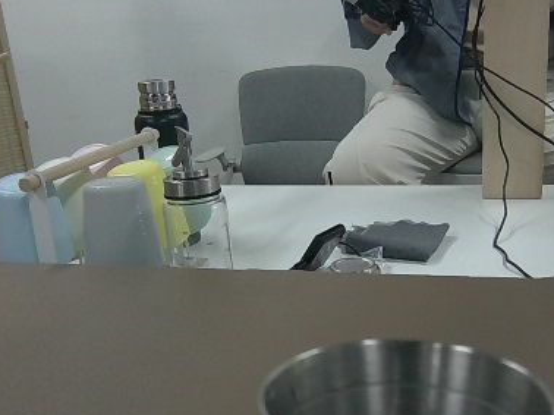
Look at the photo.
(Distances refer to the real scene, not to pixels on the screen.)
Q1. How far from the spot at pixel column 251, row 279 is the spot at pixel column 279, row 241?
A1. About 41.7 cm.

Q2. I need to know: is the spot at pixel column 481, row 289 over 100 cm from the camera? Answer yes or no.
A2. No.

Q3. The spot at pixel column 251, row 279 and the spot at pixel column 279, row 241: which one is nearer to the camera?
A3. It's the spot at pixel column 251, row 279.

